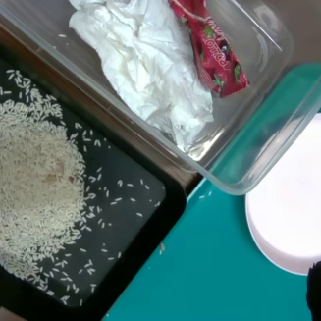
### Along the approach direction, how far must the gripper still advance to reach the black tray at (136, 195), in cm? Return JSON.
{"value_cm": 22}

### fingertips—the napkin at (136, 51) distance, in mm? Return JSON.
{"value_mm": 237}

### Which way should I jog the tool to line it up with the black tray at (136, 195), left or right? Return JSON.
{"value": "left"}

